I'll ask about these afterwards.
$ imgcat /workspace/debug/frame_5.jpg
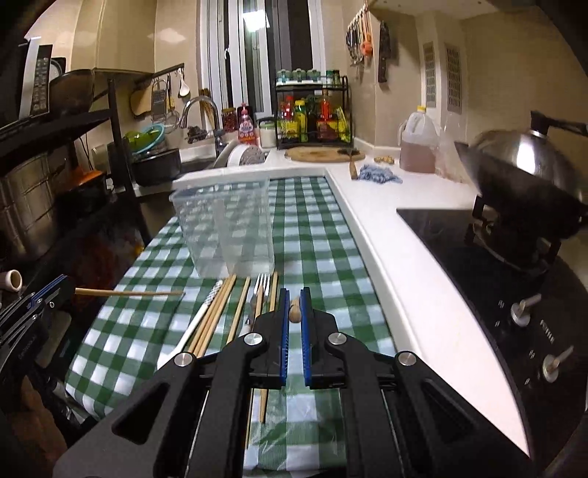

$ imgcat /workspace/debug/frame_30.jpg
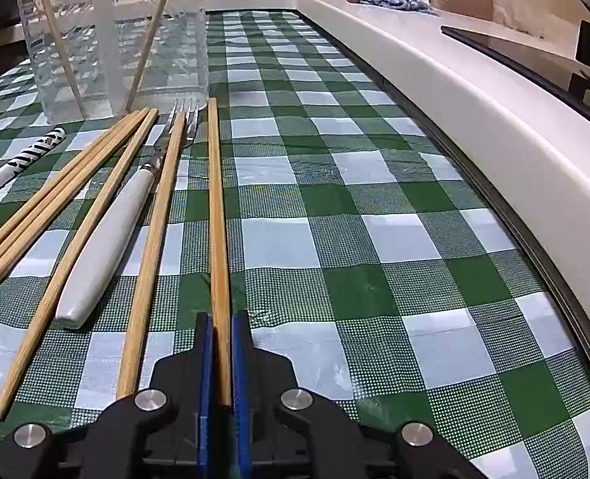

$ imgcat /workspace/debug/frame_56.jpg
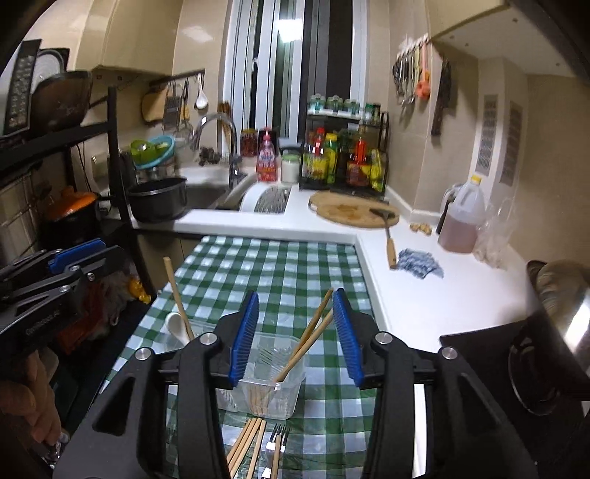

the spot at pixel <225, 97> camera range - 104.6 cm
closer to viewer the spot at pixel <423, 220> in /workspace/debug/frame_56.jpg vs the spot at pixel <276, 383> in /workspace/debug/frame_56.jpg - The spot at pixel <276, 383> in /workspace/debug/frame_56.jpg
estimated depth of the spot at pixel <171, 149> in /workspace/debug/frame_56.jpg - 98.6 cm
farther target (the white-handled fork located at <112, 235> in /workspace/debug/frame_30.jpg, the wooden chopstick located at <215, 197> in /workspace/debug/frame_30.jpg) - The wooden chopstick
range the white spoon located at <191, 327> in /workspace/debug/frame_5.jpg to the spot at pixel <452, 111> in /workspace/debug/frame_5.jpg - 102.1 cm
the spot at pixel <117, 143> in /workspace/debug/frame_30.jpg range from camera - 22.7 cm
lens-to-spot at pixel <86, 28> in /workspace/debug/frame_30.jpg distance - 22.5 cm
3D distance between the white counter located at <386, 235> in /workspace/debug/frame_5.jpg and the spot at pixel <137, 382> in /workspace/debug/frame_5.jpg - 43.7 cm
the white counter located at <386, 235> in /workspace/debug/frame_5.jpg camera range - 35.9 cm
